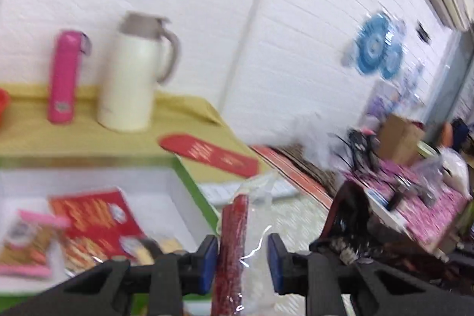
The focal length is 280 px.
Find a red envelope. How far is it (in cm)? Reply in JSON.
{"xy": [210, 153], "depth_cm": 62.5}
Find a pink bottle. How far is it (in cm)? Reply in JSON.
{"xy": [64, 78], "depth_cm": 47.6}
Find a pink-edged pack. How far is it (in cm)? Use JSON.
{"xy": [26, 246], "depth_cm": 22.1}
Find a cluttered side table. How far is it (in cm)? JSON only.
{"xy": [411, 185], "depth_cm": 116.1}
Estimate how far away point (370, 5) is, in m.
0.958
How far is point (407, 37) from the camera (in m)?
1.236
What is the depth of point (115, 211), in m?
0.349
